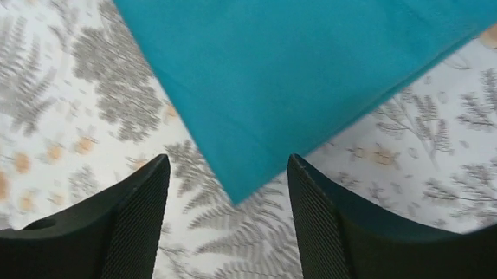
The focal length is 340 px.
Question: How far ahead, along the approach direction, is the cloth at (287, 18) from the gripper fingers?
Answer: 0.117 m

Question: Sideways, where's the cloth at (287, 18) compared to the fingertips?
Answer: right 0.039 m

